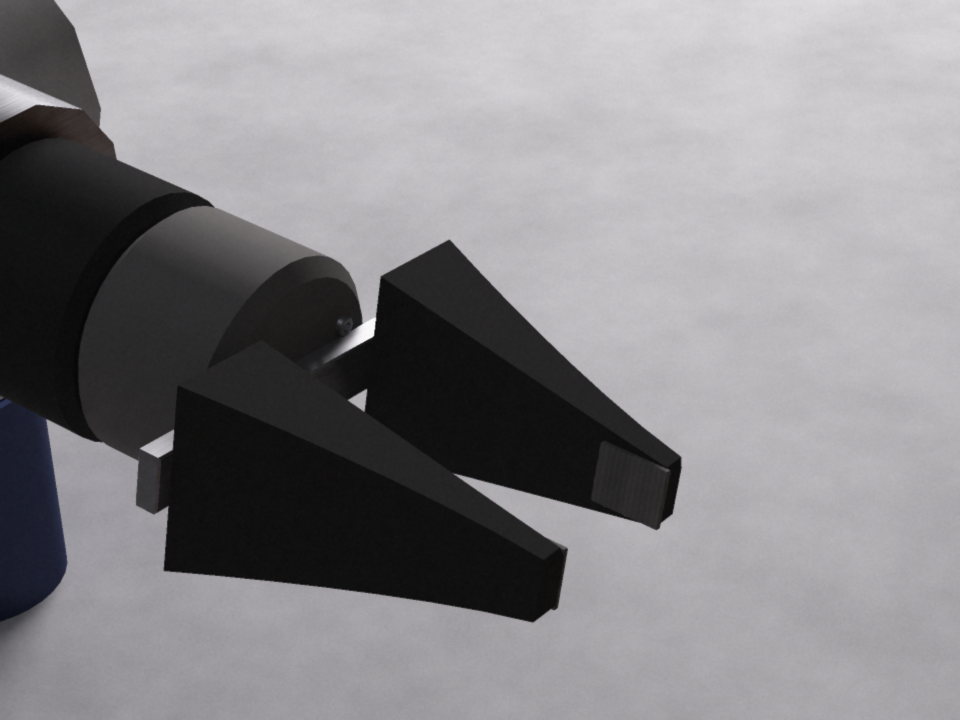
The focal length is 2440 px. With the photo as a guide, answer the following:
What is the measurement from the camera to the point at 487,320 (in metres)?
0.549

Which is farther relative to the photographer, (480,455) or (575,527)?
(575,527)

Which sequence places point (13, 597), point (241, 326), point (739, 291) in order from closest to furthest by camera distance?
1. point (241, 326)
2. point (13, 597)
3. point (739, 291)

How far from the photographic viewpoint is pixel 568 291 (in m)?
1.030

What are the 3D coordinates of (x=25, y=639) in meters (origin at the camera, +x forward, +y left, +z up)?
(0.834, 0.155, -0.096)

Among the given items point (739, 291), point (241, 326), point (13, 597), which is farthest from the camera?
point (739, 291)

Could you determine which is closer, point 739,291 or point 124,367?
point 124,367

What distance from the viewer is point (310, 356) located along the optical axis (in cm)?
54.7

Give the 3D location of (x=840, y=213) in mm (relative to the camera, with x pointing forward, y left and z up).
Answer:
(1082, -160, 65)

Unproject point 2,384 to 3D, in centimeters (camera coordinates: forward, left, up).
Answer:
(56.2, 11.0, -0.6)

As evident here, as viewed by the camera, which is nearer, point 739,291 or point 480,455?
point 480,455

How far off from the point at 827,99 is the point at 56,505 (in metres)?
0.492

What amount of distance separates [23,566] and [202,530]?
1.126 feet

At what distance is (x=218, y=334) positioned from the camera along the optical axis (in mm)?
524

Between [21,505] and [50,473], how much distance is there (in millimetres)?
20

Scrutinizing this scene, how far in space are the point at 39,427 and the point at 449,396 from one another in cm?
31.5

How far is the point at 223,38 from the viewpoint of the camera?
1279 millimetres

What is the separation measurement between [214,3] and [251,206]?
9.75 inches

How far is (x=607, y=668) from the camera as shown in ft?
2.651

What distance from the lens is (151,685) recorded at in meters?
0.809

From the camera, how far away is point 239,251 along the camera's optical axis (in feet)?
1.764

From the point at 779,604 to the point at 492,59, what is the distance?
481 millimetres

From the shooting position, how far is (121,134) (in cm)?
118.1
